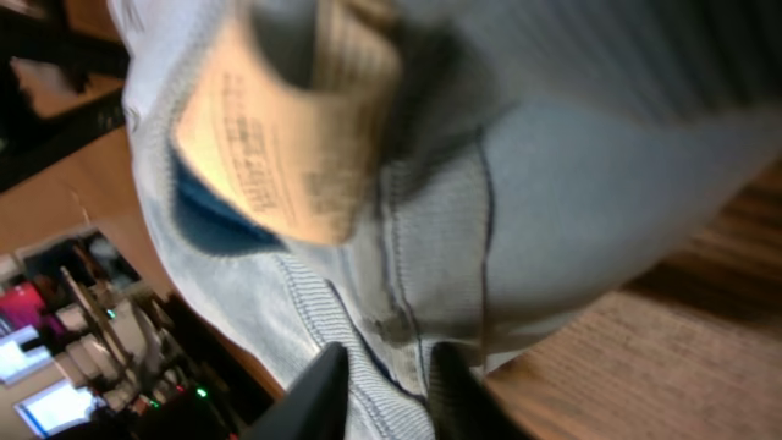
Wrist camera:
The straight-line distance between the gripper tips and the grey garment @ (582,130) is 6.6 centimetres.
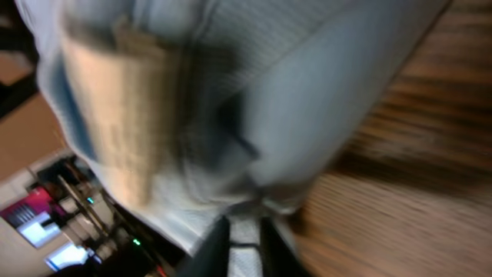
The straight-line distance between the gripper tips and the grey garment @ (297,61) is 6.4 centimetres.
